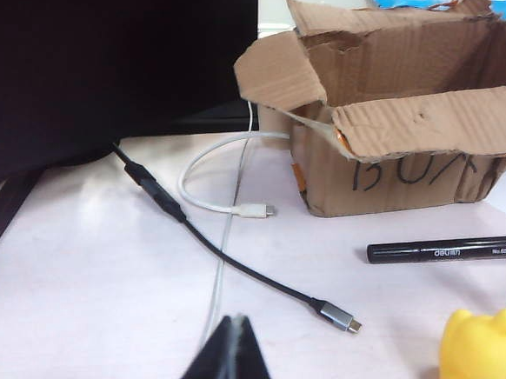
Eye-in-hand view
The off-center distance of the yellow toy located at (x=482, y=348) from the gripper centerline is 0.116 meters to the right.
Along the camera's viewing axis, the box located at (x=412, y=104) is 0.270 meters out.
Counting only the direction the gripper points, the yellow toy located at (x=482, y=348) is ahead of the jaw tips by 0.073 meters.
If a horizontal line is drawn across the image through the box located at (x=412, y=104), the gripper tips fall below it.
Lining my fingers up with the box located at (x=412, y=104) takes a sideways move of 0.100 meters to the right.
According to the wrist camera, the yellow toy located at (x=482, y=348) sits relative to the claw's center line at 0.102 meters down.
